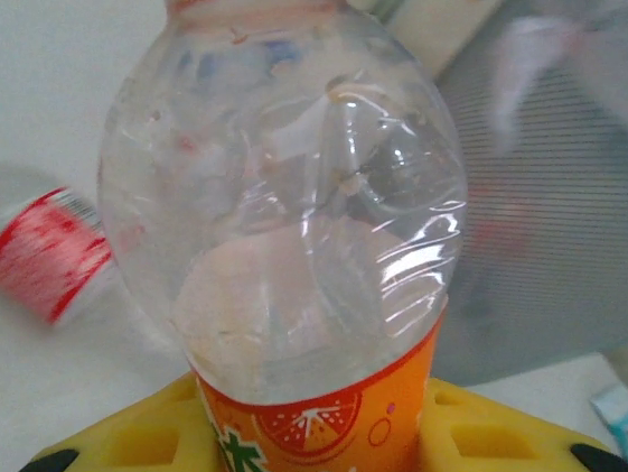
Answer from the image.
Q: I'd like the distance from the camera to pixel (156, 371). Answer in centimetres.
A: 26.6 centimetres.
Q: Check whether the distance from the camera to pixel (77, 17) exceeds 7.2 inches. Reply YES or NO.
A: YES.
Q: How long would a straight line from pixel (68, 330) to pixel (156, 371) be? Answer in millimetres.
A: 55 millimetres.
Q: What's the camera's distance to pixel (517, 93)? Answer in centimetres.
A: 18.7 centimetres.
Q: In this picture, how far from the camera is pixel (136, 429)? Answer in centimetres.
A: 6.8 centimetres.
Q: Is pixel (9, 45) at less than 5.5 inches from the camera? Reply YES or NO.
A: NO.
